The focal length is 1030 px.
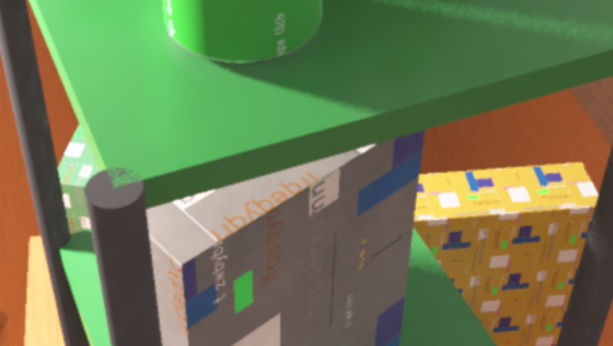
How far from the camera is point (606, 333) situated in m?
1.058

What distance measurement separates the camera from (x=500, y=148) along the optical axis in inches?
49.46

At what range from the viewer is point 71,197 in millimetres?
980

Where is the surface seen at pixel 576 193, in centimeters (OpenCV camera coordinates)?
(23.7, 1.7, 92.0)

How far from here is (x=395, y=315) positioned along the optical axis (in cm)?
62.7

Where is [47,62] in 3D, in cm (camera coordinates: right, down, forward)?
(-34.9, -14.8, 136.6)

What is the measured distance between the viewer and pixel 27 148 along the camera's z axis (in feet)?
2.148

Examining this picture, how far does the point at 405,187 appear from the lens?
551mm

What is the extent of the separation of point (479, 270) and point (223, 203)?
1.694 feet

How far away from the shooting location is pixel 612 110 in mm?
2607

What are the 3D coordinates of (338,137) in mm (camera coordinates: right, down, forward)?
(12, -13, 390)

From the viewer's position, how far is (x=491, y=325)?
3.307 feet

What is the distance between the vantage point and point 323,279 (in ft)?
1.777
